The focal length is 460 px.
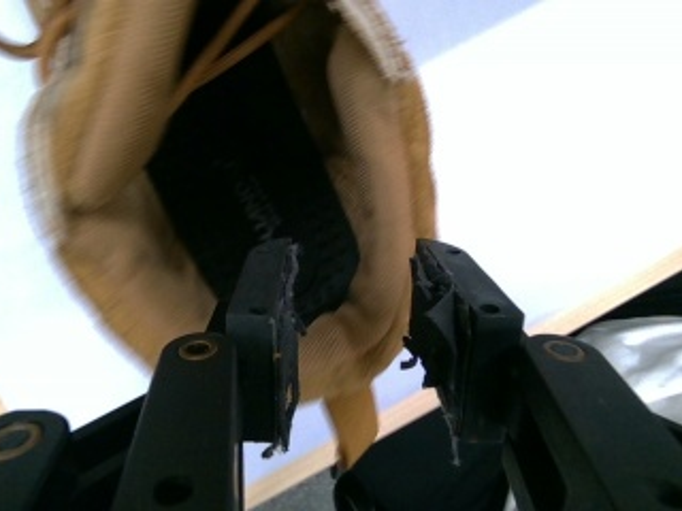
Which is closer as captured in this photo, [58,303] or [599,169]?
[58,303]

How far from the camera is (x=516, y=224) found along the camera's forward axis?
27.0 centimetres

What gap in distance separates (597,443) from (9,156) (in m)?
0.27

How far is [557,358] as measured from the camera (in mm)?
71

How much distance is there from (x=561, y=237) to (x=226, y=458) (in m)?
0.27

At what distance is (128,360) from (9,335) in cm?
6.4

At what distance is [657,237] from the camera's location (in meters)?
0.28

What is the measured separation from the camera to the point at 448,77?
253 millimetres

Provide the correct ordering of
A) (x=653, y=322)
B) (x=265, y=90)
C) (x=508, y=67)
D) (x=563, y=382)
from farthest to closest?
(x=653, y=322)
(x=508, y=67)
(x=265, y=90)
(x=563, y=382)

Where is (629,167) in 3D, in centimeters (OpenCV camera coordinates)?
(16.7, -5.1, 27.6)

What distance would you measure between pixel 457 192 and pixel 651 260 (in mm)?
129

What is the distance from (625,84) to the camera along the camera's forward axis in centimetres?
26.9

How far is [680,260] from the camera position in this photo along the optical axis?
29.0cm

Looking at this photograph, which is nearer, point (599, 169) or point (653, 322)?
point (599, 169)

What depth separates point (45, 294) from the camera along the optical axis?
0.24 metres

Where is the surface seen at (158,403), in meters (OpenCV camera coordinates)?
(-0.024, 0.019, 0.059)

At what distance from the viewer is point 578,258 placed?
279 millimetres

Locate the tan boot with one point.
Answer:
(216, 179)
